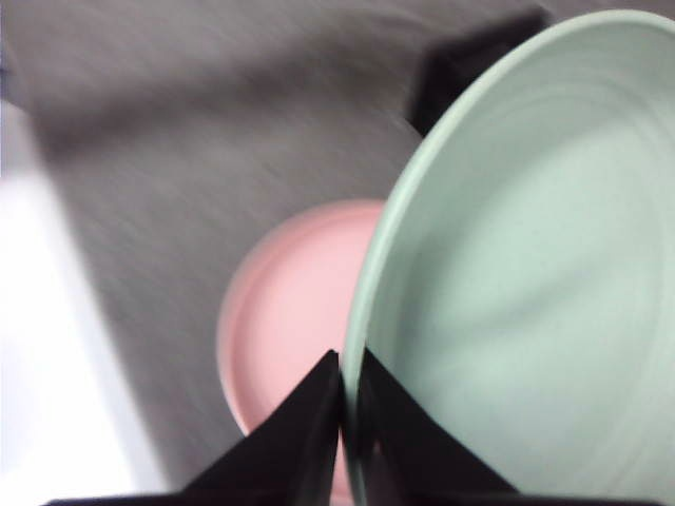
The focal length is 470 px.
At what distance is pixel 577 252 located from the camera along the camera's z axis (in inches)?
6.40

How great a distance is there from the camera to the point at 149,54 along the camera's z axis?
439 mm

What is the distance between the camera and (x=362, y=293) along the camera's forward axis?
0.10 meters

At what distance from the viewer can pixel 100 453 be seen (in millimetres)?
290

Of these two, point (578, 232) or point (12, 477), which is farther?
point (12, 477)

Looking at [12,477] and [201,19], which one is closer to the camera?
[12,477]

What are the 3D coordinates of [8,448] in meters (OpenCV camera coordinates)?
(-0.203, 0.119, 0.285)

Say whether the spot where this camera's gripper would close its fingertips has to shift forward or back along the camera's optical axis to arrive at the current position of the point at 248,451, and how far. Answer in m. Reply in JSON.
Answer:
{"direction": "back", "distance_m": 0.047}

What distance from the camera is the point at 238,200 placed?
38.0 cm

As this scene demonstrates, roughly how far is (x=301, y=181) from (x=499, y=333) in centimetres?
26.8

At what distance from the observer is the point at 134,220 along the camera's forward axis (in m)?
0.36

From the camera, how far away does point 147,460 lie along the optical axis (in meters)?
0.29

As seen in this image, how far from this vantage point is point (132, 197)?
1.218ft

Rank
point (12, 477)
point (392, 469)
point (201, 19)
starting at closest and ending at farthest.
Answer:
point (392, 469)
point (12, 477)
point (201, 19)

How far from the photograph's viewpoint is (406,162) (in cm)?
41.3

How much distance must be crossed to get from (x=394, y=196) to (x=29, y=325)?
317 millimetres

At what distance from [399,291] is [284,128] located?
0.32 m

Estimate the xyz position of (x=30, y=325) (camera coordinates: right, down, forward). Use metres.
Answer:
(-0.211, 0.049, 0.319)

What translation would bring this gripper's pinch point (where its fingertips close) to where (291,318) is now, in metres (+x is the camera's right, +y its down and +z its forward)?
(-0.039, 0.017, 0.205)

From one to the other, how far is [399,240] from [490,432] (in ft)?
0.25

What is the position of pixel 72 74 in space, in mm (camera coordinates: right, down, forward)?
(-241, -156, 420)

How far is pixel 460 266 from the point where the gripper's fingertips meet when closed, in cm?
4.8

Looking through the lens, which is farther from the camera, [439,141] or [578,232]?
[578,232]

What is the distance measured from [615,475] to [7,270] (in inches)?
14.90

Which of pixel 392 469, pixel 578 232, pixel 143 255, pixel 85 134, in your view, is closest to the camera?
pixel 392 469

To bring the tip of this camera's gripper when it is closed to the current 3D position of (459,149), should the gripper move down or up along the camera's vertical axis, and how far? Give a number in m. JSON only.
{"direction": "up", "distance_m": 0.057}
